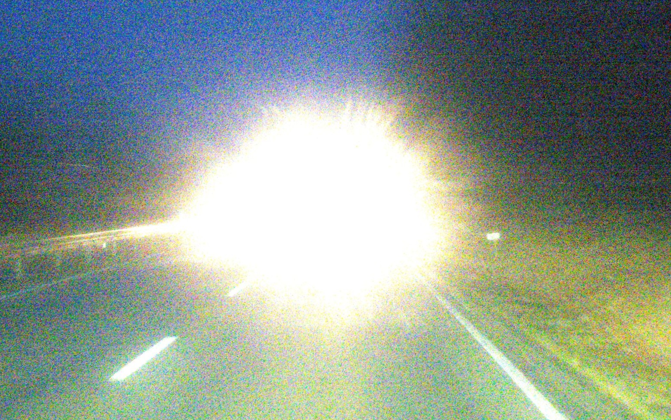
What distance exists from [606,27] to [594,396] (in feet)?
73.8

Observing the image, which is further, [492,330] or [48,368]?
[492,330]

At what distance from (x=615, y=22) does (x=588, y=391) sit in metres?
22.7

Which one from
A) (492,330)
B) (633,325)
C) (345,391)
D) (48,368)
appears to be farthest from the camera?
(492,330)

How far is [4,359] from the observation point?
46.6 ft

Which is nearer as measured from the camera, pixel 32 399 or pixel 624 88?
pixel 32 399

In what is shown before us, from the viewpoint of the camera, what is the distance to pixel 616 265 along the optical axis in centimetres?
2384

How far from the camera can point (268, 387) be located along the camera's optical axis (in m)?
12.5

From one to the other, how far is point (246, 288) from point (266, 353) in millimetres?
11318

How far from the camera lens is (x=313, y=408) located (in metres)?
11.2

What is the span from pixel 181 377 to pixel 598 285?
34.9 ft

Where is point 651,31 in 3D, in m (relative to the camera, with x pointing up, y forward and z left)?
(3.92, 33.23, -7.02)

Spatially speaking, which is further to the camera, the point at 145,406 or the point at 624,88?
the point at 624,88

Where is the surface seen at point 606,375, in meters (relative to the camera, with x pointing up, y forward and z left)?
(-1.33, 12.19, -2.21)

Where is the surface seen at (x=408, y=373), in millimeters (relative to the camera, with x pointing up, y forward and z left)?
(-1435, 13243, -642)

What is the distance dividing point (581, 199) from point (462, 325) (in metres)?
24.2

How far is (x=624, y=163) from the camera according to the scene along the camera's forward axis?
118 feet

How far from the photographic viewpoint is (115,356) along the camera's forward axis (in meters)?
14.6

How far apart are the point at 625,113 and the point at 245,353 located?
882 inches

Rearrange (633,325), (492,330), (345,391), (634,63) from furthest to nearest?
1. (634,63)
2. (492,330)
3. (633,325)
4. (345,391)

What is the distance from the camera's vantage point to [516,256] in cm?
3318

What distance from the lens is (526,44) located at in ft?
156

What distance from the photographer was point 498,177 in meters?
62.9
